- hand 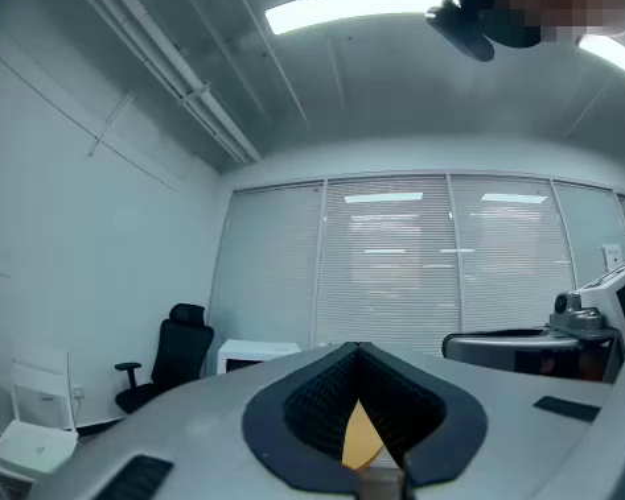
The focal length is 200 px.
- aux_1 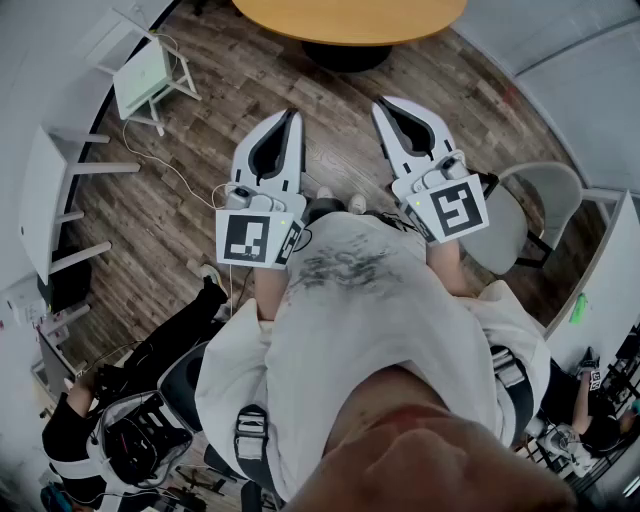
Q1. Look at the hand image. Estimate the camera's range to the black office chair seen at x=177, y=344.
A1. About 1.44 m.

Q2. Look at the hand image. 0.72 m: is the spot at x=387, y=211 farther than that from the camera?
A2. Yes.

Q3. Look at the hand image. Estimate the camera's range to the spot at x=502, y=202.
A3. About 1.19 m.

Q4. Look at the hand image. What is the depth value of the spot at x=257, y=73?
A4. About 1.78 m.

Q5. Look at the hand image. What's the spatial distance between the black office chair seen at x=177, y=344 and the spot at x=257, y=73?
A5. About 2.74 m.

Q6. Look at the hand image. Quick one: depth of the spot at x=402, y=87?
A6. About 1.66 m.

